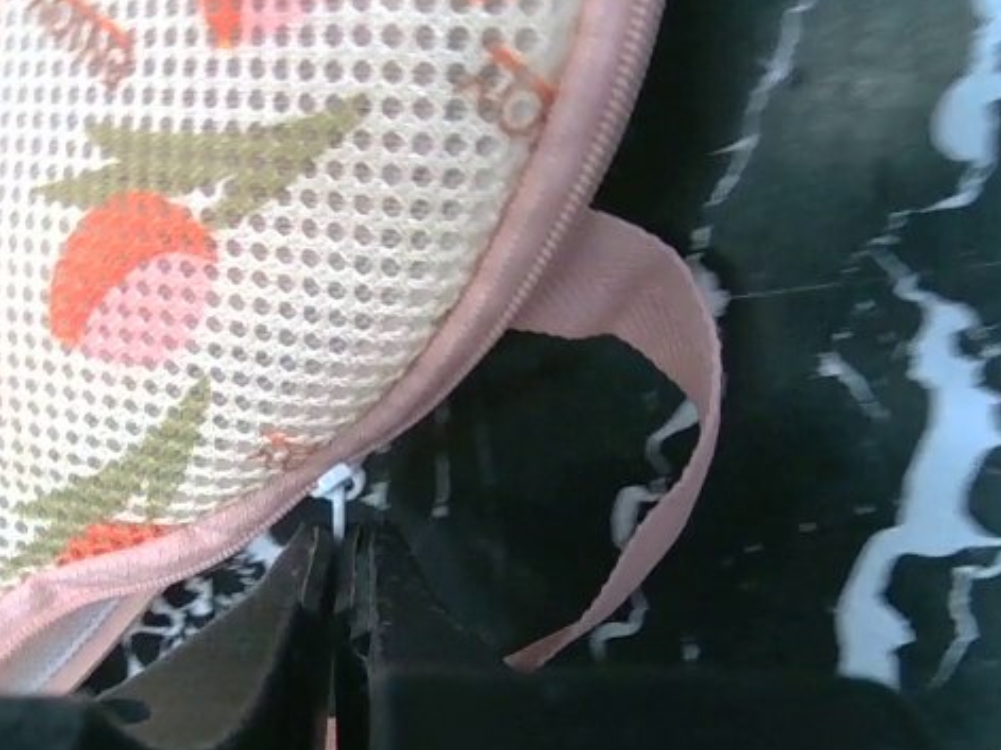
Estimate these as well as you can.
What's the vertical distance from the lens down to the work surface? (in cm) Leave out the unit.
13.8
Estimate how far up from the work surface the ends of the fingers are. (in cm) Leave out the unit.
2.3
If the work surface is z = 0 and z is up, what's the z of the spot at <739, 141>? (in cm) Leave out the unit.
0.0
